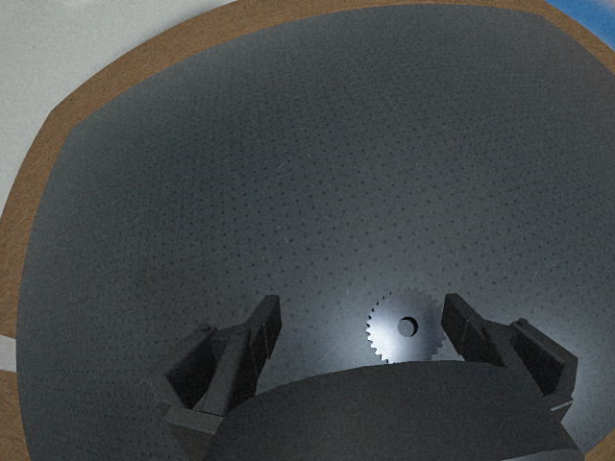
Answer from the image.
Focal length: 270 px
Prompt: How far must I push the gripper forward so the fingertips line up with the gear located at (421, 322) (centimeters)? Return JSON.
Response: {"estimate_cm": 1.5}

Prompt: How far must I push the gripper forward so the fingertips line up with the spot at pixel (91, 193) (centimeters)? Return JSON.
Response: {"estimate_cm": 13.3}

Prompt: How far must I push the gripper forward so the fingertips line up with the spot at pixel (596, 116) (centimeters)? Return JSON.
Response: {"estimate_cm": 14.2}

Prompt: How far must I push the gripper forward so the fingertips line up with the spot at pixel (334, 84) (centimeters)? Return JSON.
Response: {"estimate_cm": 17.7}

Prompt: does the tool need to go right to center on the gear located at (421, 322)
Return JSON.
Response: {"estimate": true}

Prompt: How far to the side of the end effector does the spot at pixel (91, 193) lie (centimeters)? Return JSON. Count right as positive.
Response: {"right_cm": -33.3}

